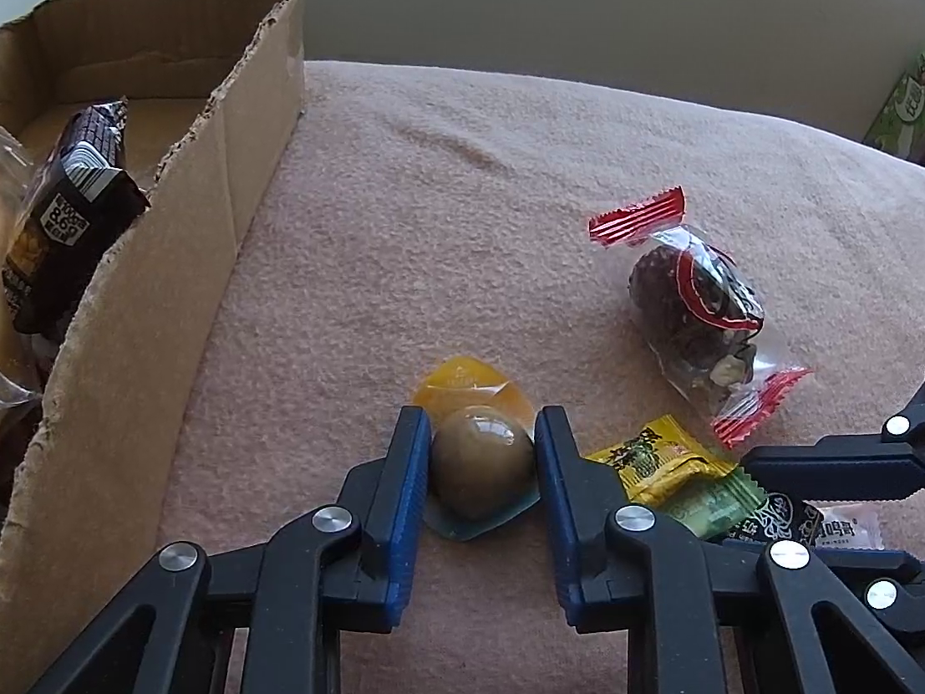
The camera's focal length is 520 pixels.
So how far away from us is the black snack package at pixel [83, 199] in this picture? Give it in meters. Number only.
0.071
